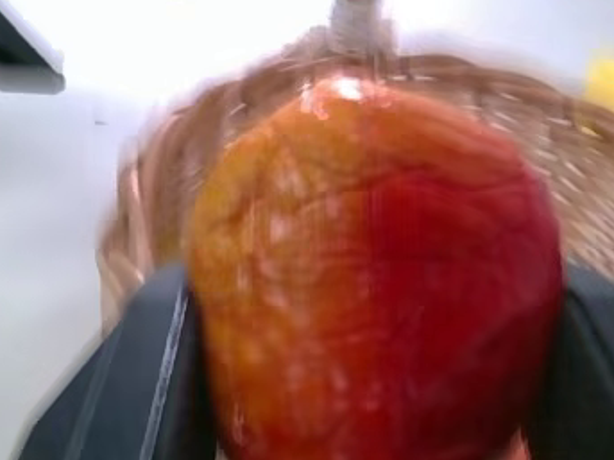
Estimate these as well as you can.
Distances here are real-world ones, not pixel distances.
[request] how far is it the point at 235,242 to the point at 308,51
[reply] Approx. 183 mm.
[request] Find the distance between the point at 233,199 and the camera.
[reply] Approx. 78 mm.
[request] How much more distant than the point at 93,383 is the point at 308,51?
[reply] Approx. 182 mm.
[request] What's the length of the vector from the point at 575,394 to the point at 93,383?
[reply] Approx. 47 mm.
